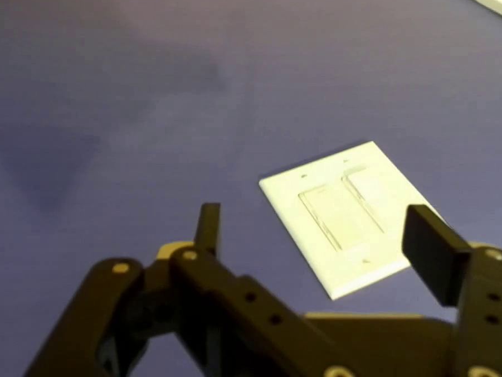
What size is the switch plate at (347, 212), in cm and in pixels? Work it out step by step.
Real size ≈ 12.3 cm
Edges: (321, 158), (395, 273)
Size in the image = √((395 - 321)² + (273 - 158)²) = 137 px
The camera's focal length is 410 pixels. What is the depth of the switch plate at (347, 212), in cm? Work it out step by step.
Depth = focal length · real size / size in the image = 410 · 12.3 / 137 = 36.8 cm
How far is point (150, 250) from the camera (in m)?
0.330
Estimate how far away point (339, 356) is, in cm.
7.3
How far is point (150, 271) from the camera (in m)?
0.119
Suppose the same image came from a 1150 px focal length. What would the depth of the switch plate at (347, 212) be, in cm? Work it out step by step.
Depth = focal length · real size / size in the image = 1150 · 12.3 / 137 = 103.2 cm
